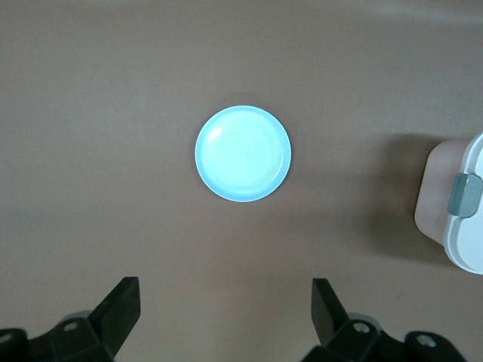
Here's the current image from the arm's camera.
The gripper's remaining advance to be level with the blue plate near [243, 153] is 16.7 in.
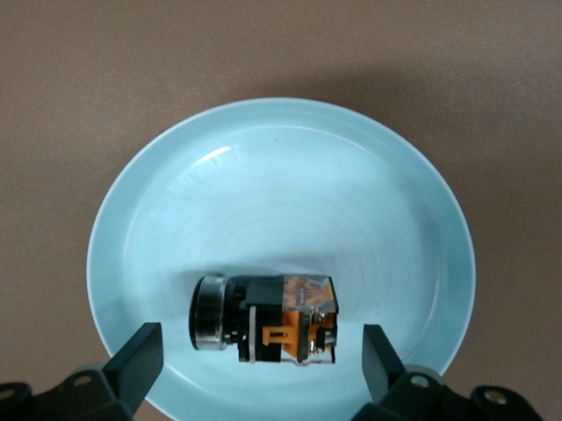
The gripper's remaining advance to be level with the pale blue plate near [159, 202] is 0.3 in.
